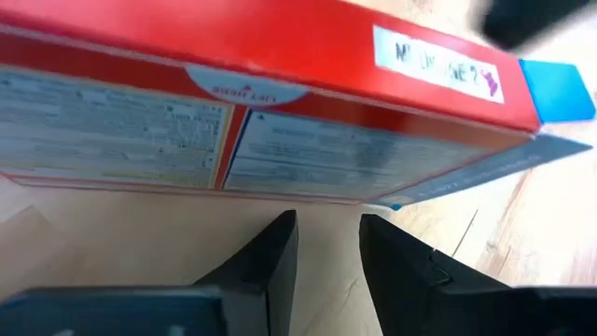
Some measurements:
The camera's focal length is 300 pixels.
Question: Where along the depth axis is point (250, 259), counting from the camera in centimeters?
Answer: 6.9

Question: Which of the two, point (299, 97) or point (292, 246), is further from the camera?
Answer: point (292, 246)

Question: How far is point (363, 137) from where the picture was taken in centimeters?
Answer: 6.1

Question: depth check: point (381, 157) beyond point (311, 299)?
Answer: no

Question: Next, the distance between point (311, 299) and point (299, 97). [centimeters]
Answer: 8.2

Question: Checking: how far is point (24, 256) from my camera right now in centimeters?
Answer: 8.4

